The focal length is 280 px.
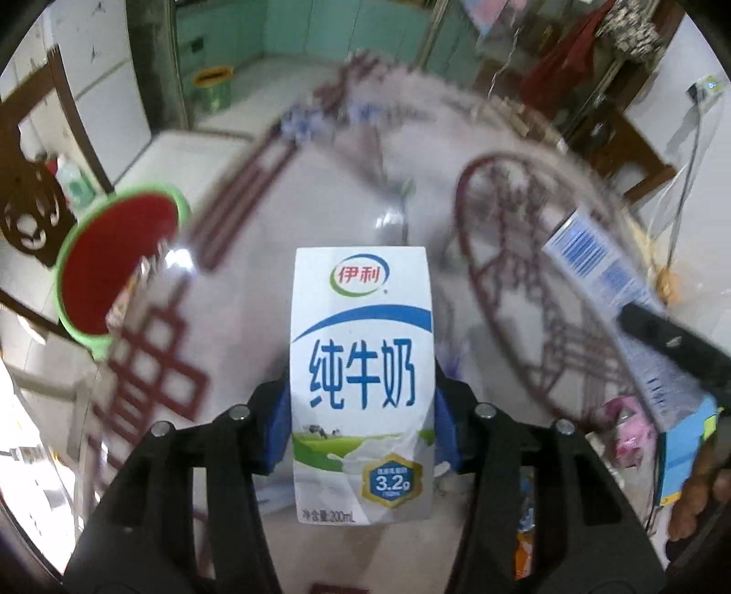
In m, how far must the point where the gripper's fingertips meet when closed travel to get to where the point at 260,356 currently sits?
0.09

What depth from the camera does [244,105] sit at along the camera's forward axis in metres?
1.46

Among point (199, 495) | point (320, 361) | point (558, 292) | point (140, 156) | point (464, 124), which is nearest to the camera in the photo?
point (320, 361)

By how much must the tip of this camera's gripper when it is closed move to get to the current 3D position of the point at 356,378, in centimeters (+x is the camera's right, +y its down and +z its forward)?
(-0.2, -0.4, -3.9)

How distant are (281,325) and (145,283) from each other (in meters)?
0.13

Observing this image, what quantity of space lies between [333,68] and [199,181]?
1.69 meters

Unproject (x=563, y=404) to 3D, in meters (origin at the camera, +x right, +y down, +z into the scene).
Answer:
(0.199, 0.118, 0.210)

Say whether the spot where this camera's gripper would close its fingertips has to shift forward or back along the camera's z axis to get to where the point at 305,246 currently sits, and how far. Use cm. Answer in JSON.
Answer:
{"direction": "forward", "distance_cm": 9.4}

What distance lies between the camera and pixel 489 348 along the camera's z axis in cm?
22.0

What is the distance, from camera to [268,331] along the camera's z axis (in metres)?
0.19

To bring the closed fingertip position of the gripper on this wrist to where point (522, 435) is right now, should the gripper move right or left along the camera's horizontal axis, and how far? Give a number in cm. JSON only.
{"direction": "right", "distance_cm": 4.7}

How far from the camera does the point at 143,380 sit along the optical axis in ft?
0.49

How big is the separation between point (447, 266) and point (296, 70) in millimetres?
2459

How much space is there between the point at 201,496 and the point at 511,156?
559 millimetres

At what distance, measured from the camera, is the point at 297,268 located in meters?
0.10

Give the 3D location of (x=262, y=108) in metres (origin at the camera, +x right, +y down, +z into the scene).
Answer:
(-0.654, -1.147, 1.462)

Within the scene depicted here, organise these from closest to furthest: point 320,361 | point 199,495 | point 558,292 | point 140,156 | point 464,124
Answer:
point 320,361, point 199,495, point 558,292, point 464,124, point 140,156

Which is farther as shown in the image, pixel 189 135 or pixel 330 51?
pixel 330 51

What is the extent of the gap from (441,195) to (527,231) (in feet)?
0.40

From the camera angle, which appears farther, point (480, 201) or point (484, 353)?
point (480, 201)

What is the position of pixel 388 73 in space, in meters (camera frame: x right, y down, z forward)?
(0.047, -0.411, 0.426)

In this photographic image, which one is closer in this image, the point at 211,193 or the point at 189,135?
the point at 211,193

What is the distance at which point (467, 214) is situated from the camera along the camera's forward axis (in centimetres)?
28.4

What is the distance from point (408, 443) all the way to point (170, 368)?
17.1cm

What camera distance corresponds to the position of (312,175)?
0.26 meters

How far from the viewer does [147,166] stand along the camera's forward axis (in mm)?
1112

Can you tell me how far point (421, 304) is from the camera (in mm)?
100
